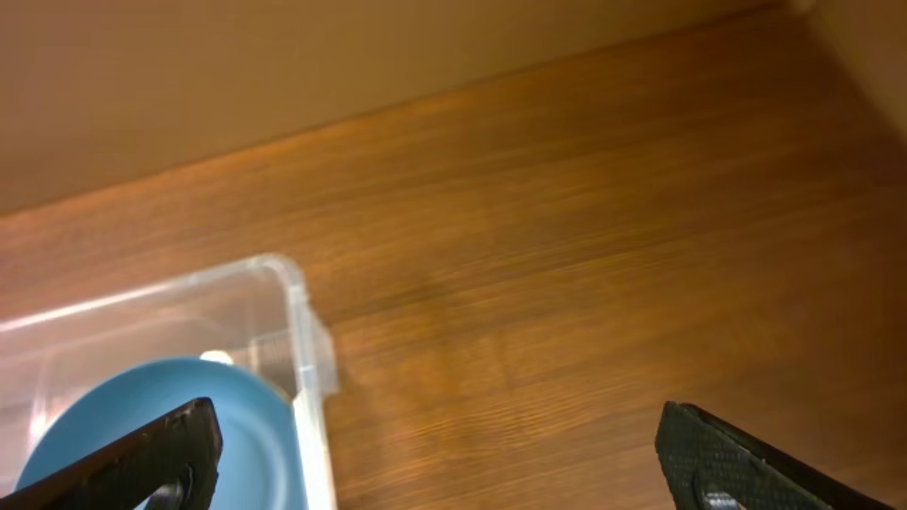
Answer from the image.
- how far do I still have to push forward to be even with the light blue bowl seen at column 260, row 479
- 0.186 meters
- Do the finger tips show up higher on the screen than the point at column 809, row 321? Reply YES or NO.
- NO
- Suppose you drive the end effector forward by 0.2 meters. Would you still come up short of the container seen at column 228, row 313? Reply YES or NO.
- YES
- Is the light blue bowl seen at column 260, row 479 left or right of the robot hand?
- left
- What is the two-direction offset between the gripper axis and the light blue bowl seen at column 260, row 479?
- left 0.154 meters, down 0.248 meters
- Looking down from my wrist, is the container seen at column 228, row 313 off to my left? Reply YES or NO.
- YES
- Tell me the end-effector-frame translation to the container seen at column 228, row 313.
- left 0.178 meters, down 0.125 meters, forward 0.240 meters
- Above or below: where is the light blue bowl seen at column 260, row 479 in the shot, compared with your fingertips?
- below
